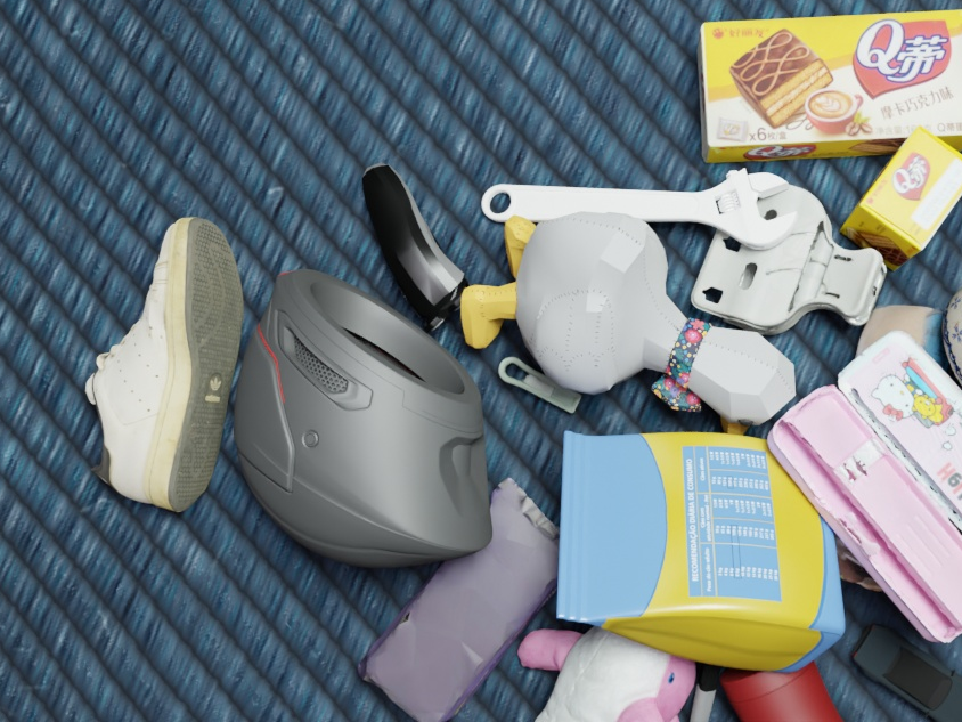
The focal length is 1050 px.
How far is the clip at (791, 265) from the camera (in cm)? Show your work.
Edges: (713, 234), (876, 300)
Real size across the line of sight ≈ 14.9 cm
Size in pixels = √((876 − 713)² + (300 − 234)²) = 176 px
Distance = focal length × real size / size in pixels = 1050 × 14.9 / 176 = 88.9 cm
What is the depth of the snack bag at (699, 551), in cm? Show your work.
Edges: (557, 556), (837, 556)
Real size across the line of sight ≈ 21.0 cm
Size in pixels = 837 − 557 = 280 px
Distance = focal length × real size / size in pixels = 1050 × 21.0 / 280 = 78.8 cm
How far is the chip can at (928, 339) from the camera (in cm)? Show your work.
Edges: (901, 304), (876, 592)
Real size across the line of sight ≈ 23.8 cm
Size in pixels = √((901 − 876)² + (592 − 304)²) = 289 px
Distance = focal length × real size / size in pixels = 1050 × 23.8 / 289 = 86.5 cm
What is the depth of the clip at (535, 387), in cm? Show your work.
Edges: (499, 364), (579, 404)
Real size across the line of sight ≈ 7.7 cm
Size in pixels = √((579 − 499)² + (404 − 364)²) = 89 px
Distance = focal length × real size / size in pixels = 1050 × 7.7 / 89 = 90.8 cm
